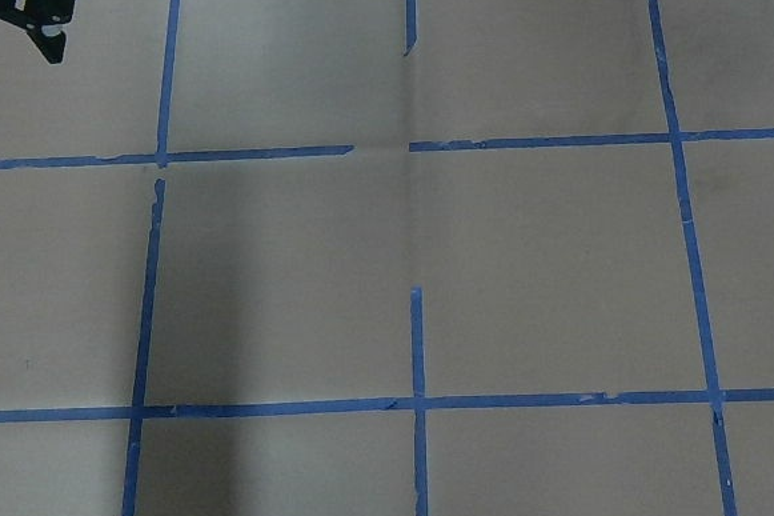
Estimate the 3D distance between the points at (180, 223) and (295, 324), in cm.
14.9
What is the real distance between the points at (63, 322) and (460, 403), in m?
0.360
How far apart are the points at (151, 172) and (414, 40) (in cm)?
28.9
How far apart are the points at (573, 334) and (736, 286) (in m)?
0.149
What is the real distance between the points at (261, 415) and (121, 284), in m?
0.180
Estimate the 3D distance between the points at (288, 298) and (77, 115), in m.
0.287
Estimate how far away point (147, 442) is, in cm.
78.6
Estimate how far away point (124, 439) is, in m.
0.789
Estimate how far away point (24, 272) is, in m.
0.855
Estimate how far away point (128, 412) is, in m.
0.798
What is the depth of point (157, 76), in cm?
93.7
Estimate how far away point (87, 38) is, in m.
0.953
